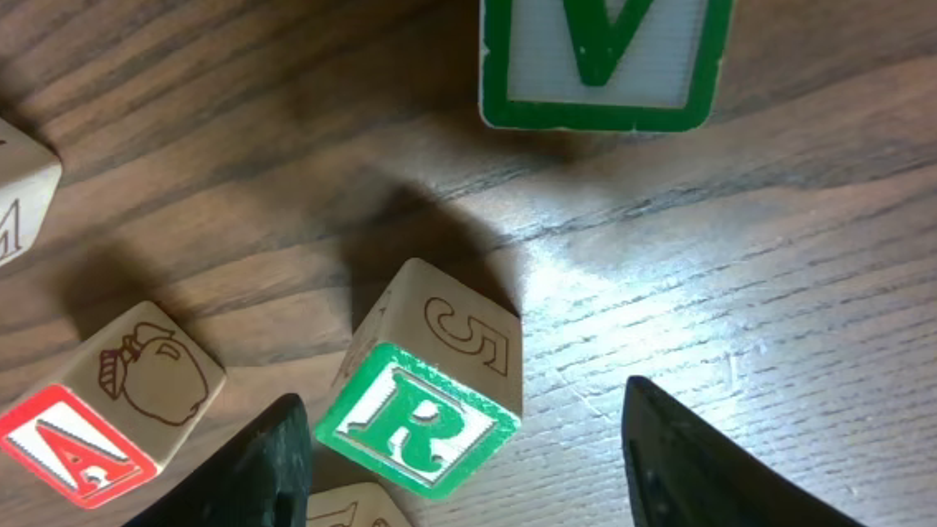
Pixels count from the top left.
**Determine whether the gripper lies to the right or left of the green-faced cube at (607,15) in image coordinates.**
Left

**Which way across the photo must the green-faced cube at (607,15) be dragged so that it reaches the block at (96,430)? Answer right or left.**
Left

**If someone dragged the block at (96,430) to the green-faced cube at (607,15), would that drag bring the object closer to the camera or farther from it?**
Closer

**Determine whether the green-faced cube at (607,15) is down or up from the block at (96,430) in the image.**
Up

